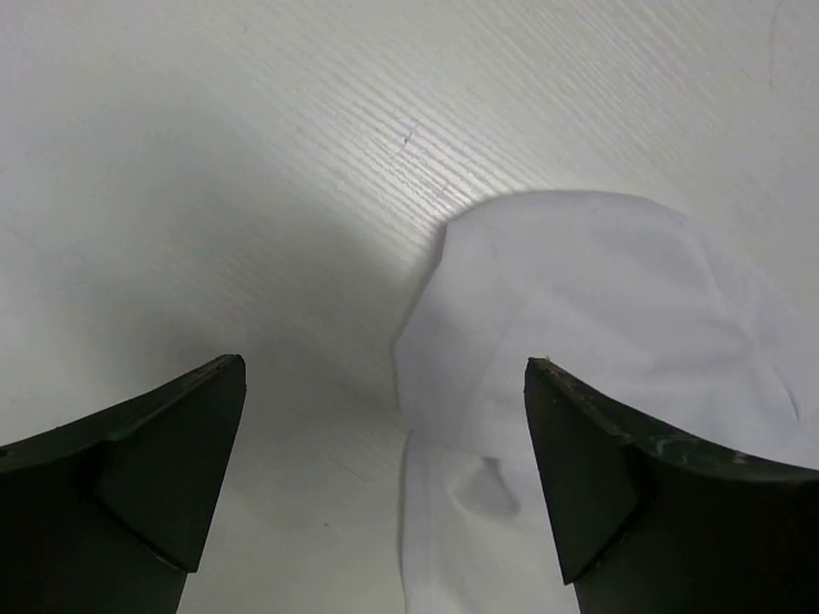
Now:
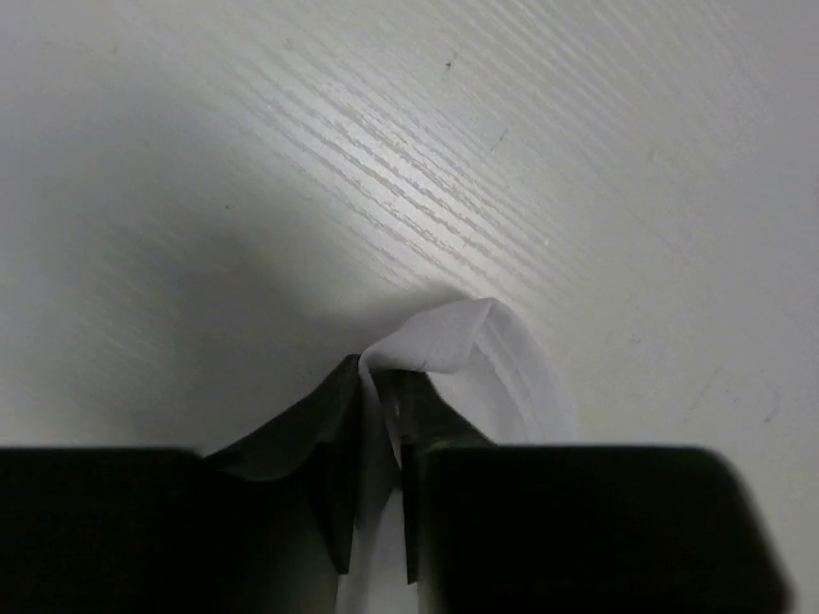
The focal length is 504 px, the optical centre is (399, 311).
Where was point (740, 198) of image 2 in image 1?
[631, 232]
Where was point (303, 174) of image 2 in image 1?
[306, 213]
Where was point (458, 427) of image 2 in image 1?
on the gripper
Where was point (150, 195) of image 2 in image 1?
[209, 226]
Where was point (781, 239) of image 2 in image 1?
[667, 263]
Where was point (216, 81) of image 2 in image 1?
[252, 154]
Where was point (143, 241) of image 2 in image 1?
[203, 255]
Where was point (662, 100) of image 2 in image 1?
[564, 161]
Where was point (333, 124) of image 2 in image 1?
[326, 181]
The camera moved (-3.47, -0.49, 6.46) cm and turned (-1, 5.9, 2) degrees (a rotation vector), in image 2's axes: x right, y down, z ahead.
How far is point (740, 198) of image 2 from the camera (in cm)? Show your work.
Same point in image 1: (631, 232)
Lens distortion: small
With the camera's turn undone = (631, 232) rotated by (1, -5.9, -2) degrees = (568, 219)
Disparity in x = 568 − 740 = -172 px
Pixels from centre = 568 − 399 = 169 px
Depth = (focal length × move right − pixels from centre × move ahead) ÷ disparity = (504 × (-3.47) − 169 × 6.46) ÷ (-172) = (-1748.88 − 1091.74) ÷ (-172) = -2840.62 ÷ (-172) = 16.5 cm
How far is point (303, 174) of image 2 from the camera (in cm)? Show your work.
Same point in image 1: (306, 213)
Lens distortion: small
With the camera's turn undone = (306, 213) rotated by (1, -5.9, -2) degrees = (247, 206)
Disparity in x = 247 − 303 = -56 px
Pixels from centre = 247 − 399 = -152 px
Depth = (focal length × move right − pixels from centre × move ahead) ÷ disparity = (504 × (-3.47) − (-152) × 6.46) ÷ (-56) = (-1748.88 − (-981.92)) ÷ (-56) = -766.96 ÷ (-56) = 13.7 cm
